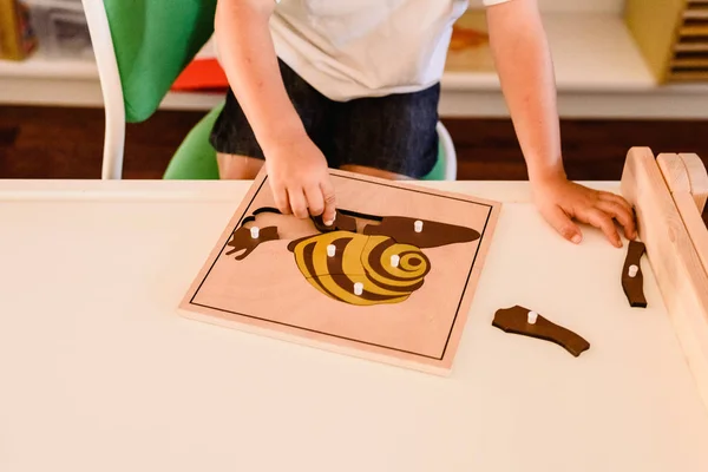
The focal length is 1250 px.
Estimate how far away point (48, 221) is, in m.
1.10
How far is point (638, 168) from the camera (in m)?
1.10
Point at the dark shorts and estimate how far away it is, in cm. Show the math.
Location: (349, 128)
Endpoints: (217, 120), (437, 135)
Apparent size = sqrt((437 - 217)^2 + (135 - 120)^2) = 221 px
True size: about 24.0 cm
Depth = focal length * true size / apparent size = 1250 * 24.0 / 221 = 135.7 cm
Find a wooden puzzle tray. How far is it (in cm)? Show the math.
Location: (352, 271)
Endpoints: (194, 281), (482, 264)
Apparent size = sqrt((482 - 194)^2 + (281 - 264)^2) = 289 px
True size: about 24.0 cm
Depth = focal length * true size / apparent size = 1250 * 24.0 / 289 = 103.8 cm
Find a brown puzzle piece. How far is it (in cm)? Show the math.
Location: (538, 329)
Endpoints: (495, 314), (589, 347)
Apparent size = sqrt((589 - 495)^2 + (347 - 314)^2) = 100 px
True size: about 8.0 cm
Depth = focal length * true size / apparent size = 1250 * 8.0 / 100 = 100.0 cm
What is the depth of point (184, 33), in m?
1.32
